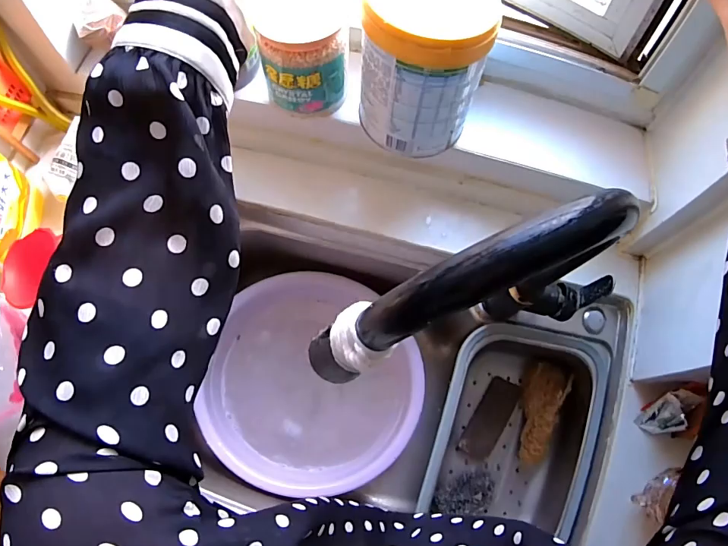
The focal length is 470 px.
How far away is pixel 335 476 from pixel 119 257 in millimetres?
554

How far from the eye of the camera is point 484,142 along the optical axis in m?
0.54

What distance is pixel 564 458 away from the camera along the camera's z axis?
0.60m

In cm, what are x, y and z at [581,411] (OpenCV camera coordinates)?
(31.4, 20.5, 60.1)

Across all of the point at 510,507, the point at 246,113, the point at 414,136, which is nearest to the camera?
the point at 414,136

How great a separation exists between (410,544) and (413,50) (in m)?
0.39

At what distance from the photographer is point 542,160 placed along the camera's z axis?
0.54 meters

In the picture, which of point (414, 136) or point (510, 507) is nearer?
point (414, 136)

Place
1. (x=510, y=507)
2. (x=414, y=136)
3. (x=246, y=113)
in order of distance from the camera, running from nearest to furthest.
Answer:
(x=414, y=136) → (x=246, y=113) → (x=510, y=507)

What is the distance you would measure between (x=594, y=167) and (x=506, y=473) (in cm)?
45.2

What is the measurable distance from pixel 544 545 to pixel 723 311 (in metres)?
0.17

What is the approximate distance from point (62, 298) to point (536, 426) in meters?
0.62

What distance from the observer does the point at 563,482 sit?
0.57m

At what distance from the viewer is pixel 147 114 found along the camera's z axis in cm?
18.2

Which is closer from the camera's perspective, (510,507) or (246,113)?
(246,113)

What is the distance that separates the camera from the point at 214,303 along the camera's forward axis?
211 mm

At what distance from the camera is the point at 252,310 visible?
713 millimetres

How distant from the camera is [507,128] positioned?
555 millimetres

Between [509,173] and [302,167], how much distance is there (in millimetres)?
268

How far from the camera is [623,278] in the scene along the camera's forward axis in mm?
595

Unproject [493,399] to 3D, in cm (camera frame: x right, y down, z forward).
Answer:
(19.6, 19.3, 66.5)

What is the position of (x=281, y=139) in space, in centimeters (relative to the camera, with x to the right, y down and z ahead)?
(-10.4, -16.9, 56.8)

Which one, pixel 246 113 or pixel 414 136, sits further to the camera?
pixel 246 113
